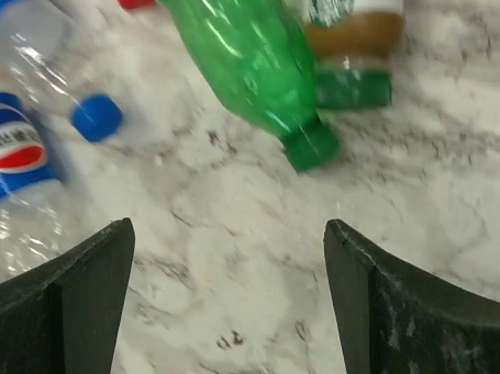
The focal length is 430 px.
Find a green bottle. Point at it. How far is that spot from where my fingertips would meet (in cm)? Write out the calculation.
Where the fingertips would meet: at (227, 229), depth ≈ 14.9 cm
Green bottle: at (242, 35), depth ≈ 22.2 cm
Ahead = object depth - fingertip depth = 22.2 - 14.9 = 7.3 cm
Right of the fingertips ≈ 0.5 cm
Down from the fingertips ≈ -9.1 cm
Total distance = sqrt(ahead^2 + right^2 + down^2) = sqrt(7.3^2 + 0.5^2 + (-9.1)^2) = 11.7 cm
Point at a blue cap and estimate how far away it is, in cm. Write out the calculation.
Position in the image: (98, 117)
Edges: (80, 134), (113, 101)
Apparent size = sqrt((113 - 80)^2 + (134 - 101)^2) = 47 px
True size ≈ 3.0 cm
Depth = focal length * true size / apparent size = 430 * 3.0 / 47 = 27.4 cm
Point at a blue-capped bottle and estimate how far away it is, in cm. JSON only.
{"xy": [29, 35], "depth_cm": 28.5}
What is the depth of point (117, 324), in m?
0.13
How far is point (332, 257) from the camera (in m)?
0.14
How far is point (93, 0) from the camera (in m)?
0.32
